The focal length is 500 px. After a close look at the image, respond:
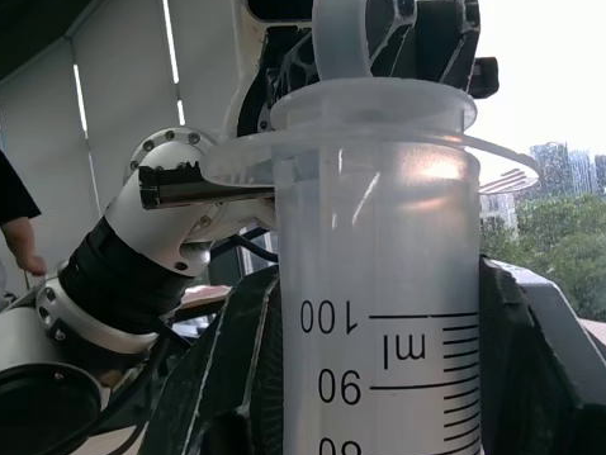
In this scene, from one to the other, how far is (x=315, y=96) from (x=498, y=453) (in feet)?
0.211

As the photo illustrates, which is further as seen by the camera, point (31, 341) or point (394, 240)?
point (31, 341)

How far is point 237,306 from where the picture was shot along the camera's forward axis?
8.1 cm

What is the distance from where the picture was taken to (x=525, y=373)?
6.9 cm

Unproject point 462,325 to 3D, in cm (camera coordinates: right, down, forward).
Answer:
(2.6, 1.6, 7.9)

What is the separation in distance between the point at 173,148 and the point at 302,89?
16.2 cm

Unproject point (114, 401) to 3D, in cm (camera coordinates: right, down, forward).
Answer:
(-9.8, 9.0, 26.0)

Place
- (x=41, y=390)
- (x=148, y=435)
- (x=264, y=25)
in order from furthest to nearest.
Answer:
1. (x=41, y=390)
2. (x=264, y=25)
3. (x=148, y=435)

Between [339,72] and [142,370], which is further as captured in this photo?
[142,370]

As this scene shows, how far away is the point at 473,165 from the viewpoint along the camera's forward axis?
84mm

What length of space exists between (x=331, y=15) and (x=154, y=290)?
19.6cm

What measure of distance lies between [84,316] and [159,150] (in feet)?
0.295

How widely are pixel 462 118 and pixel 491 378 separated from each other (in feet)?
0.142

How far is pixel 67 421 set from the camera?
247 millimetres

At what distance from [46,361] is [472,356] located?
0.726 feet

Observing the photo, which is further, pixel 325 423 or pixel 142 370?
pixel 142 370

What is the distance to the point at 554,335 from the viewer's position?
64mm

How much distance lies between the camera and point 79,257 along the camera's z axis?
253 mm

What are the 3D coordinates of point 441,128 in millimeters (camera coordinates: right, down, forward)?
(23, -16, 83)

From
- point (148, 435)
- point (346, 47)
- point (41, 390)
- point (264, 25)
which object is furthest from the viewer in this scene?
point (41, 390)

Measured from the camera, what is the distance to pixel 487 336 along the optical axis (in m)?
0.079

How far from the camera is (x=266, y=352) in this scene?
0.073 m

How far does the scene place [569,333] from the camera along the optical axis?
0.212 ft
